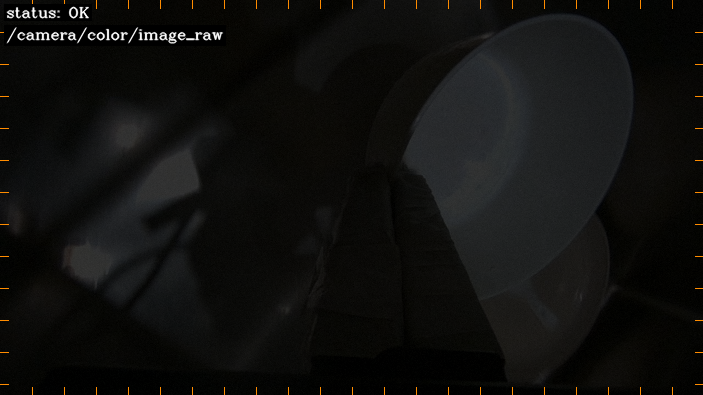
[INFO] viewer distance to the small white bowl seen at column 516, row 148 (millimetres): 207
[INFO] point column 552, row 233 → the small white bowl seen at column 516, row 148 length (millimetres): 53
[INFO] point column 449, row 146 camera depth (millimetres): 197
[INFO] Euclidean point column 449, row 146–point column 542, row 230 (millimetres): 74
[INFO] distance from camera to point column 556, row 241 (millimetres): 197
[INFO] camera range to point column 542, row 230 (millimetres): 204
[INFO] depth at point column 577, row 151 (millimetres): 191
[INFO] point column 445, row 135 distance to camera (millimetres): 193
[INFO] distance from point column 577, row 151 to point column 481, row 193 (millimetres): 55
